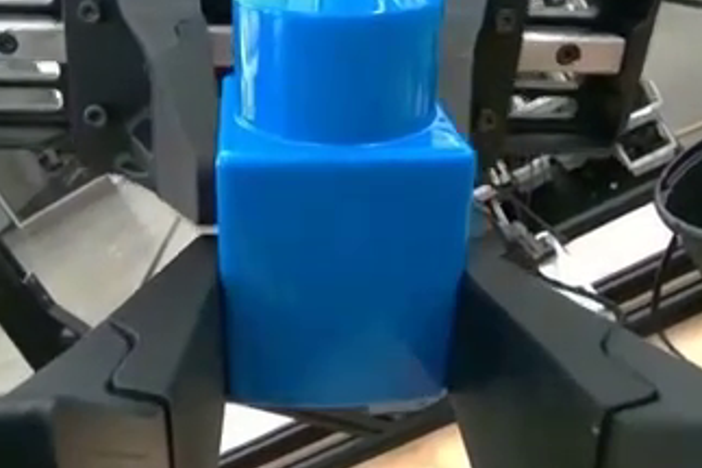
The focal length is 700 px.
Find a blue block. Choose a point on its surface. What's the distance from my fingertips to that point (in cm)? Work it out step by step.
Where the fingertips would meet: pixel (336, 265), depth: about 10.9 cm
Blue block: pixel (344, 153), depth: about 8.1 cm
Ahead = object depth - fingertip depth = 8.1 - 10.9 = -2.8 cm
Right of the fingertips: about -0.2 cm
Down from the fingertips: about -1.8 cm
Distance = sqrt(ahead^2 + right^2 + down^2) = sqrt((-2.8)^2 + (-0.2)^2 + (-1.8)^2) = 3.3 cm
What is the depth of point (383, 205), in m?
0.083
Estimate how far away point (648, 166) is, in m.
2.085
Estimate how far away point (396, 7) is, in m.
0.080
